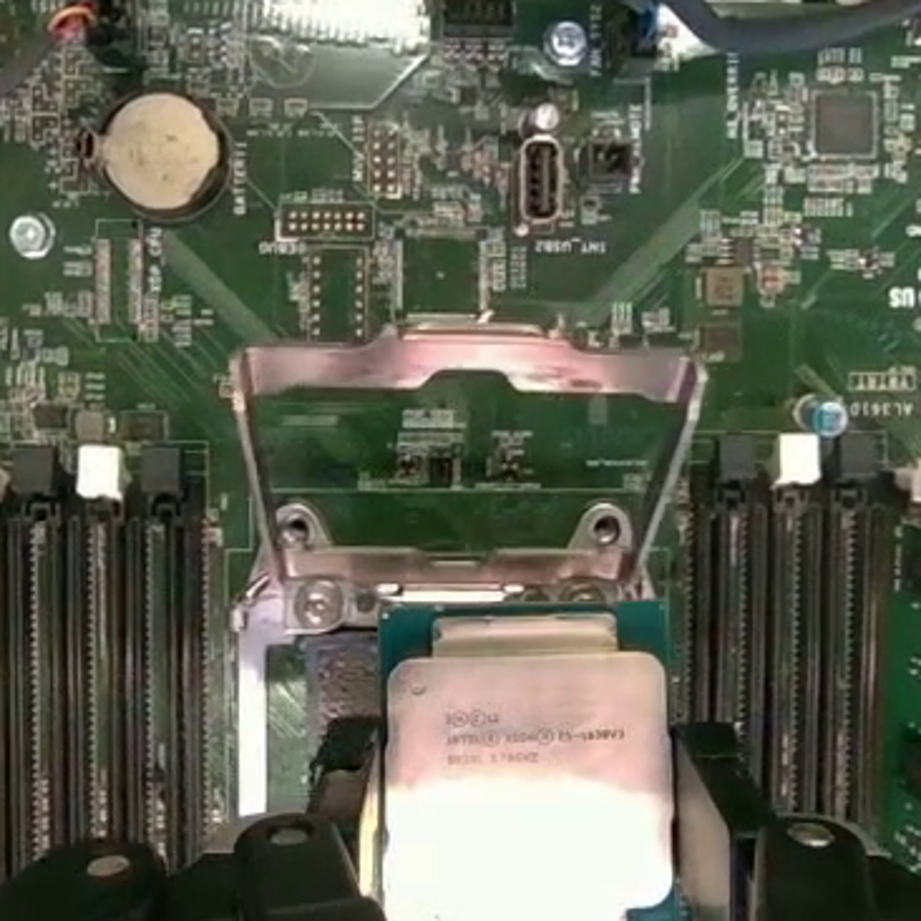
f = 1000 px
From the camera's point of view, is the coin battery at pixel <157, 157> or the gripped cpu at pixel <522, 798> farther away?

Given the gripped cpu at pixel <522, 798> and the coin battery at pixel <157, 157>, the farther one from the lens is the coin battery.

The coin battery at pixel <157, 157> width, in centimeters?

For the coin battery at pixel <157, 157>, the width is 2.1 centimeters.

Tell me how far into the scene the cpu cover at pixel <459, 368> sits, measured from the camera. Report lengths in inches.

The range from the camera to the cpu cover at pixel <459, 368> is 7.1 inches.

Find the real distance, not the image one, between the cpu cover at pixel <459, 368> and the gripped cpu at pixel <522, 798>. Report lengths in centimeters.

In the real scene, the cpu cover at pixel <459, 368> and the gripped cpu at pixel <522, 798> are separated by 7.2 centimeters, point to point.

